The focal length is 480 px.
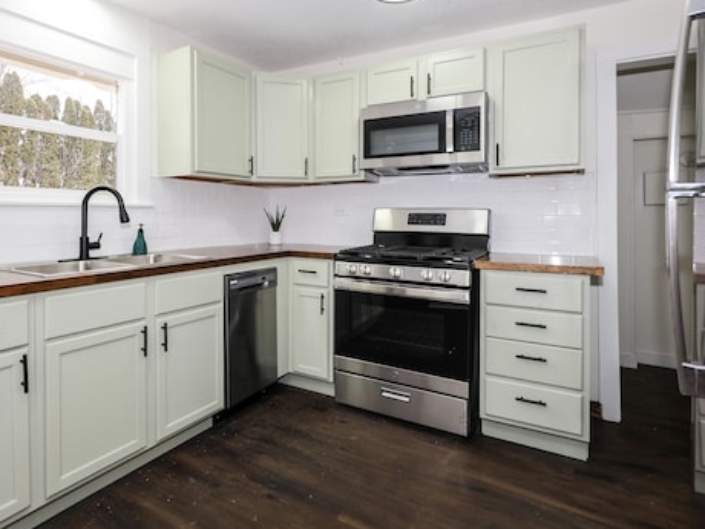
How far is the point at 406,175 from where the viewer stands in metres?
3.50

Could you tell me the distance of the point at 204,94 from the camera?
117 inches

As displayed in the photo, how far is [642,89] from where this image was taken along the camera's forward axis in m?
3.67

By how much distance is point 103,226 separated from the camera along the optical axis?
8.69 feet

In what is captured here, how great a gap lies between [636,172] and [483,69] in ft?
6.29

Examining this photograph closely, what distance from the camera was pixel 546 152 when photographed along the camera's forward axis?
9.26 ft

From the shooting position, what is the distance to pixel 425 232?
3.34 metres

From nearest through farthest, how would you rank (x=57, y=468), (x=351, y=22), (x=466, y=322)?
(x=57, y=468)
(x=466, y=322)
(x=351, y=22)

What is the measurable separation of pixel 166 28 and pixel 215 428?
2.55 metres

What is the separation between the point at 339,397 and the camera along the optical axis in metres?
3.02

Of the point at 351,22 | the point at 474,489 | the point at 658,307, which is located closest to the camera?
the point at 474,489

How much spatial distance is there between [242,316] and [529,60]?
85.9 inches

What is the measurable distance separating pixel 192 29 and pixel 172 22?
6.4 inches

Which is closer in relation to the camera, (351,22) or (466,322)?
(466,322)

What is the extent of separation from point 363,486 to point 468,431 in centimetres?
77

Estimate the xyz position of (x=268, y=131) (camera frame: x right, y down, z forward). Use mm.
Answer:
(-614, -964, 3444)

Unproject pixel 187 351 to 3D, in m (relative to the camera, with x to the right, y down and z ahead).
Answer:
(-0.86, 0.46, 2.41)

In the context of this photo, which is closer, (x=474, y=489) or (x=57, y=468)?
(x=57, y=468)

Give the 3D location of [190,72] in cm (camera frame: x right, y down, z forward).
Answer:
(-100, -117, 287)

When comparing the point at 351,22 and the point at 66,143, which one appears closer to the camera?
the point at 66,143

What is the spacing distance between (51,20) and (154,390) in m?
1.97

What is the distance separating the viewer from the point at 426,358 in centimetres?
276

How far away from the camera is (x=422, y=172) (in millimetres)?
3397
